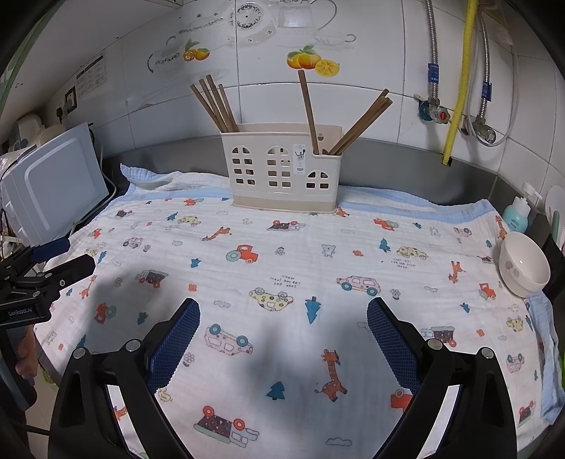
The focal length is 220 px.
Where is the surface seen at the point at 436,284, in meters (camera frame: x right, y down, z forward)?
(0.213, 0.061, 0.239)

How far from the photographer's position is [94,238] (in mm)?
342

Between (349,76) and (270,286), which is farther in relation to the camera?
(349,76)

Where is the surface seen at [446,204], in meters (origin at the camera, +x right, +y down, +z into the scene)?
(0.399, -0.085, 0.411)

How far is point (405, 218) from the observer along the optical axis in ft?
1.18

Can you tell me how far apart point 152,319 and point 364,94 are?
505 mm

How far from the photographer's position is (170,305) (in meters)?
0.23

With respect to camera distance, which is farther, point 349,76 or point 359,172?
point 359,172

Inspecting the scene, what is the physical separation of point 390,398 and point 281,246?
238mm

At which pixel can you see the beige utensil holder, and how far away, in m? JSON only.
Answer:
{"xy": [282, 169], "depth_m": 0.331}

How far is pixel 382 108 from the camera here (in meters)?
0.21

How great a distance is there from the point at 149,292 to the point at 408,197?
50.9 centimetres

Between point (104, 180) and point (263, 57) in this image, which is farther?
point (104, 180)

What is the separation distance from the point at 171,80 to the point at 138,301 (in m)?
0.46

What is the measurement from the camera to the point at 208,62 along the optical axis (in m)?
0.32

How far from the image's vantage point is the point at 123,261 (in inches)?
11.44

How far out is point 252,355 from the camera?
0.19 meters

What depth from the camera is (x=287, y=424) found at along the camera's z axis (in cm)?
13.7
